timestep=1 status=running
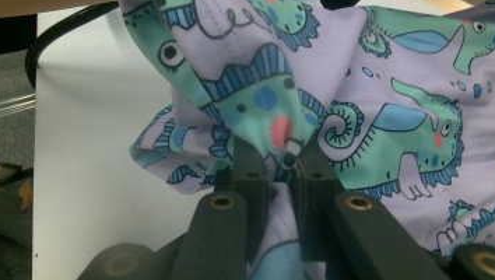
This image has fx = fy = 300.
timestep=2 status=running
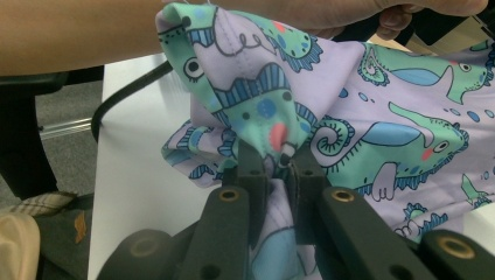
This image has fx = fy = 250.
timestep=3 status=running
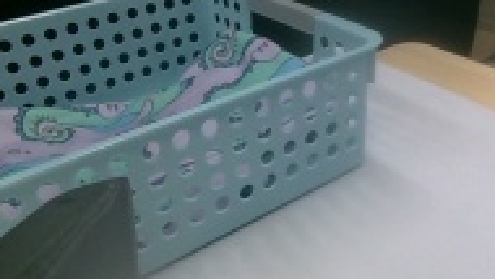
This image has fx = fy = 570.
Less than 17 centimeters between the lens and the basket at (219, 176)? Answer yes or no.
no

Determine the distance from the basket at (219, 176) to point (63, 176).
Around 7.9 centimeters.

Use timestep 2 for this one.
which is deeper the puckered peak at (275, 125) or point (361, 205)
the puckered peak at (275, 125)

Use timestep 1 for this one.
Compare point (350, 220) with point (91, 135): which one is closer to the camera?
Point (350, 220), it seems.

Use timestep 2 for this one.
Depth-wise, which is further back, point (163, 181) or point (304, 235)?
I'd go with point (163, 181).

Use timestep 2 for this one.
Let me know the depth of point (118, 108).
Close to 33.9 centimeters.

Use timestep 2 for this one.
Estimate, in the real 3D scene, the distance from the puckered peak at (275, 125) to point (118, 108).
My estimate is 30.5 centimeters.

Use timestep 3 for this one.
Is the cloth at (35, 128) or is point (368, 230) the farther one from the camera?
The farther one is the cloth at (35, 128).

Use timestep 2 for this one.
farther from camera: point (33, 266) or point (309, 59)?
I think point (33, 266).

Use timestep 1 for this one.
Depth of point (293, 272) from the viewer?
About 7.6 centimeters.

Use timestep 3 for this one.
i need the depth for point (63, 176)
It's 24.0 centimeters away.

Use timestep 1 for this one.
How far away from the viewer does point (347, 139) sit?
Approximately 12.9 centimeters.

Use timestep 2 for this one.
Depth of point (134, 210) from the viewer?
Approximately 23.9 centimeters.

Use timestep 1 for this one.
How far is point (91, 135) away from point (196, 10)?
About 20.5 centimeters apart.

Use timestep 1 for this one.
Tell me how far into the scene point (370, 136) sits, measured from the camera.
Depth: 13.2 centimeters.

